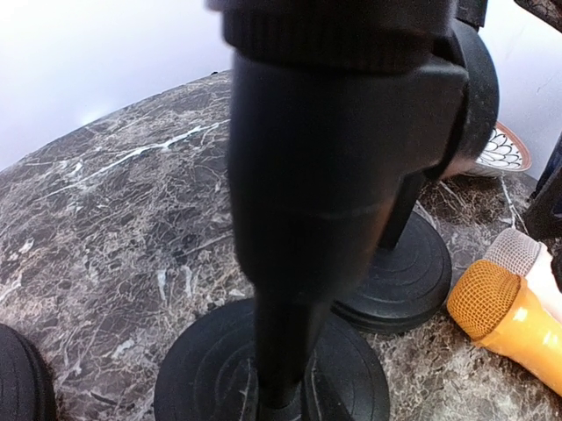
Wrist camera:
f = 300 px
Question: Depth to point (527, 203), please. [centimetres] Format: JSON
Answer: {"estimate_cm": 25.9}

Question: How far does point (198, 170) lie from the point of view of this shot? [centimetres] Format: JSON
Answer: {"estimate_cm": 26.5}

Question: Which has the lower depth value, point (463, 198) or point (157, 335)? Format: JSON
Answer: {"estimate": "point (157, 335)"}

Question: Tell me the distance between point (463, 198) and point (67, 372). [centimetres] Format: JSON
Answer: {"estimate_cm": 34.4}

Question: At what distance from the camera does point (489, 322) appear? [centimetres] Format: JSON
Answer: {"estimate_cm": 12.4}

Question: which one is more distant point (67, 372) or point (136, 80)
Format: JSON
Answer: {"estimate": "point (136, 80)"}

